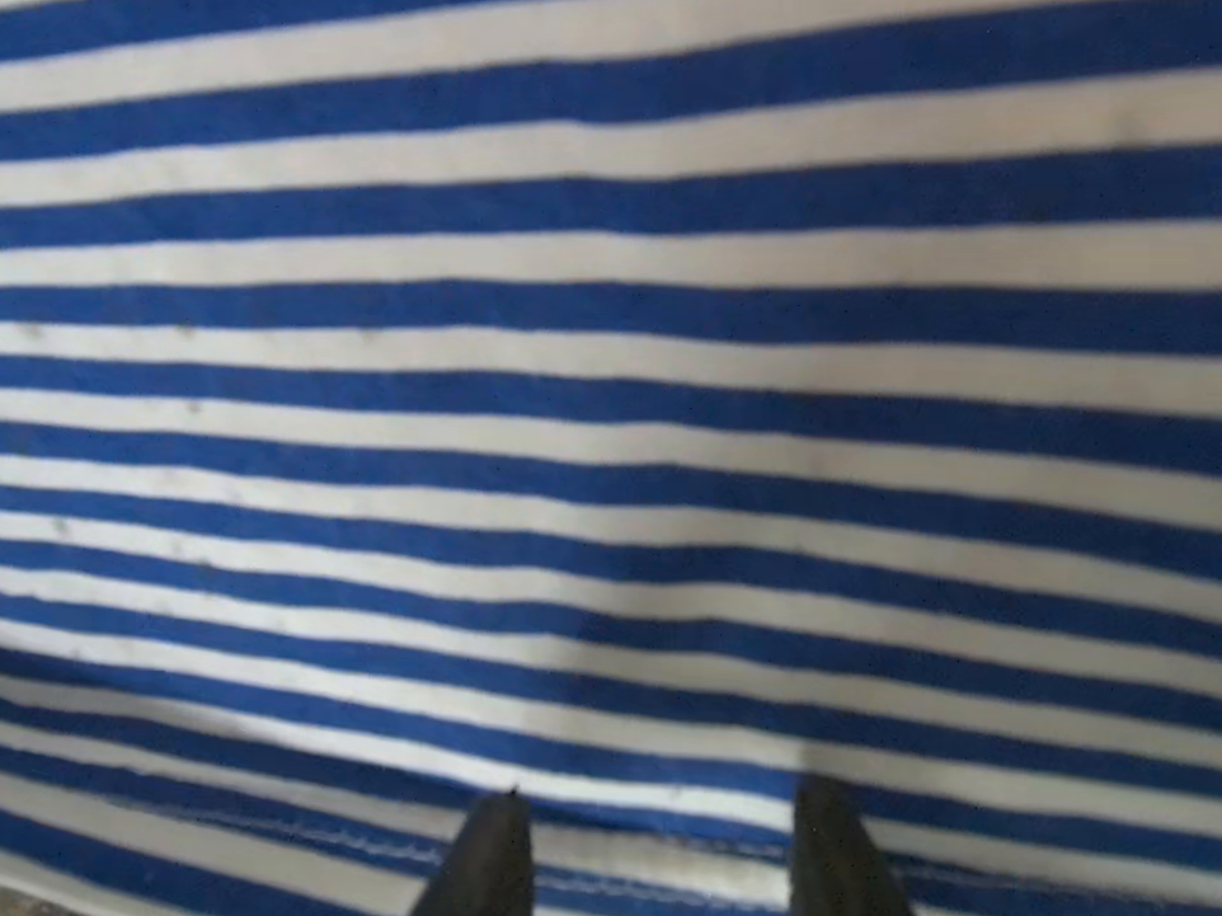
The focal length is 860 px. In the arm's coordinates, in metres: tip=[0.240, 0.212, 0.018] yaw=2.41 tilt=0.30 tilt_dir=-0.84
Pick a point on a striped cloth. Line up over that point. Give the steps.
Striped cloth: pixel (631, 208)
Where the gripper would land: (685, 771)
Gap right in the image ≈ -0.005 m
Gap up in the image ≈ 0.065 m
Image right, in the arm's axes = (cos(yaw), sin(yaw)) = (cos(2.41), sin(2.41)) = (-0.744, 0.668)
Image up, in the arm's axes = (-sin(yaw), cos(yaw)) = (-0.668, -0.744)
Move = gap right * image right + gap up * image up = -0.005 * (-0.744, 0.668) + 0.065 * (-0.668, -0.744) = (-0.040, -0.052) m
Goal = tip + move = (0.240, 0.212) + (-0.040, -0.052) = (0.200, 0.160) m
Length of the move = sqrt((-0.040)^2 + (-0.052)^2) = 0.066 m
Lined up before the move (within 0.02 m)? 0.066 >= 0.02, so no
